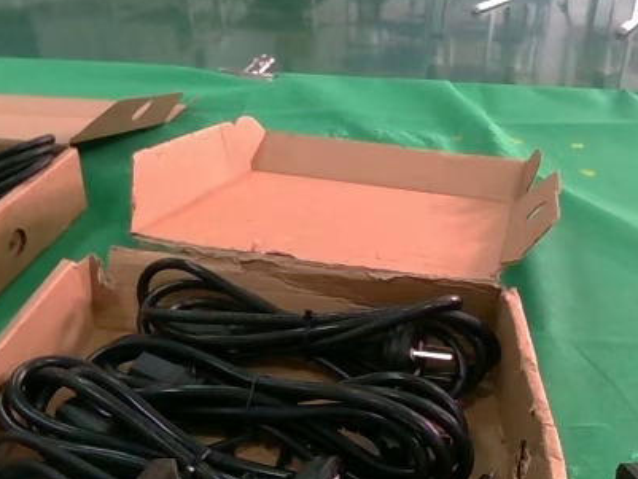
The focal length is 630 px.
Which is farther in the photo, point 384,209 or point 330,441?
point 384,209

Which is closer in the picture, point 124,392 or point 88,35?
point 124,392

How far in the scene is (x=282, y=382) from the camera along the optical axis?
0.300m

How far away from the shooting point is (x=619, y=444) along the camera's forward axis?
291 millimetres

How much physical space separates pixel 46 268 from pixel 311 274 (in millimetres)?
195

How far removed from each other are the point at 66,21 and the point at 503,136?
337.8 centimetres

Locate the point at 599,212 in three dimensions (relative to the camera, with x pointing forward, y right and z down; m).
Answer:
(0.462, 0.215, -0.021)

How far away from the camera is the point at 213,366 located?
0.314m

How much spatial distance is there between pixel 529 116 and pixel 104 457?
506 millimetres

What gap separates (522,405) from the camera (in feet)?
0.918

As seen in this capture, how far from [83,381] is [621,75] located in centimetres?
282.5

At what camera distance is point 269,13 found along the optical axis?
3432 millimetres

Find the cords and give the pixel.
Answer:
(277, 411)

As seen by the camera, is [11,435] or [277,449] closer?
[11,435]

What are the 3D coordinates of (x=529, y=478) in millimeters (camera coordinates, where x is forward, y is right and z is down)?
(255, 88, 100)

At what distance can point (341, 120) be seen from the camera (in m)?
0.618

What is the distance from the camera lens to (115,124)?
1.704 ft

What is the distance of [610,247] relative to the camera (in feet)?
1.391
